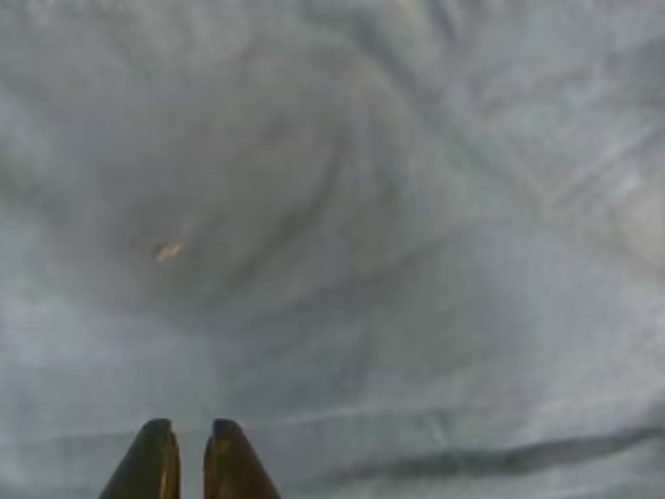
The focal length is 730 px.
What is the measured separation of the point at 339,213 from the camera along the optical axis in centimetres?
22.6

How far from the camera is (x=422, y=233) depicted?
0.241 m

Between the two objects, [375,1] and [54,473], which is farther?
[375,1]

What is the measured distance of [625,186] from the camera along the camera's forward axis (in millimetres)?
287

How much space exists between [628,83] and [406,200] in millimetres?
106

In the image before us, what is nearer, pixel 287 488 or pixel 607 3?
pixel 287 488

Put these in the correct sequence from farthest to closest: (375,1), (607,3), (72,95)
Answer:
1. (607,3)
2. (375,1)
3. (72,95)

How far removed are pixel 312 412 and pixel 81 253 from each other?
0.087 metres

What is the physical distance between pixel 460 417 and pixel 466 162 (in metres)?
0.084

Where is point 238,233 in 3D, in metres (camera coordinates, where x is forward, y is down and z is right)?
(0.210, -0.005, -0.028)

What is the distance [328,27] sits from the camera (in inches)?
8.46

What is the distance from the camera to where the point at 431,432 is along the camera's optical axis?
0.821ft

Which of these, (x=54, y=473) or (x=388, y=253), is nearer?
(x=54, y=473)

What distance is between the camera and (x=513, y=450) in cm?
27.0

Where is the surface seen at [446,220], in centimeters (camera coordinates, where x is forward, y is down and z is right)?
(24.5, -1.0, 3.6)

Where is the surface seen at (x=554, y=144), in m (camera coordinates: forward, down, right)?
(0.268, -0.037, 0.075)

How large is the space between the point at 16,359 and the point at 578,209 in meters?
0.198

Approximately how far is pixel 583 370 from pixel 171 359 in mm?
155

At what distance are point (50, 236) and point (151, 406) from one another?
56mm

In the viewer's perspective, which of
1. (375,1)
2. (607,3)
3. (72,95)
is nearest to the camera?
(72,95)

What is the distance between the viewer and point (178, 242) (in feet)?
0.662

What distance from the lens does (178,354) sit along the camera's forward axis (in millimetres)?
206

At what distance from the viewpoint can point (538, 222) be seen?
26.6cm
